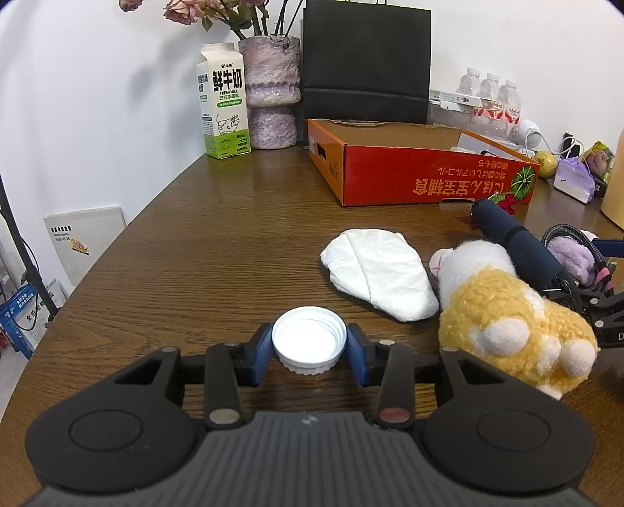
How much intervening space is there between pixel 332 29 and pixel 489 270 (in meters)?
0.536

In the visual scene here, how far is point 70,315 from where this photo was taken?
0.590 feet

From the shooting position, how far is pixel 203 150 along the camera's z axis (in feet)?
2.181

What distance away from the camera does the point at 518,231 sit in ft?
0.574

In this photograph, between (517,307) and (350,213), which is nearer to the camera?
(517,307)

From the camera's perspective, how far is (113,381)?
65mm

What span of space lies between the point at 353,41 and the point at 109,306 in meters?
0.577

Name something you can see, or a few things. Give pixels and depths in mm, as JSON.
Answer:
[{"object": "folded white cloth", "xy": [378, 279], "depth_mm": 195}, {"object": "white bottle cap", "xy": [308, 345], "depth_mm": 141}, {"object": "yellow-and-white plush toy", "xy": [507, 312], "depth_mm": 108}, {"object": "open red cardboard box", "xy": [410, 176], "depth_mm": 309}]

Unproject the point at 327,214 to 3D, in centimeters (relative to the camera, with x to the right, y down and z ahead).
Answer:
(1.9, -4.9, 31.3)

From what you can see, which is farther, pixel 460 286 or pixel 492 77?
pixel 492 77

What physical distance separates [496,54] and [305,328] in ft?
2.699

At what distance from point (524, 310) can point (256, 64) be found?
559 mm

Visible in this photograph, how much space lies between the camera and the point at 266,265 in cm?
23.8

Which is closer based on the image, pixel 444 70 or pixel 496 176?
pixel 496 176

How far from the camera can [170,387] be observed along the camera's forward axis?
2.84 inches

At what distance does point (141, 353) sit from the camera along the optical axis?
159mm

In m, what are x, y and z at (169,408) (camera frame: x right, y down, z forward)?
(-0.033, 0.035, 0.057)

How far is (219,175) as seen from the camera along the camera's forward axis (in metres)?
0.434
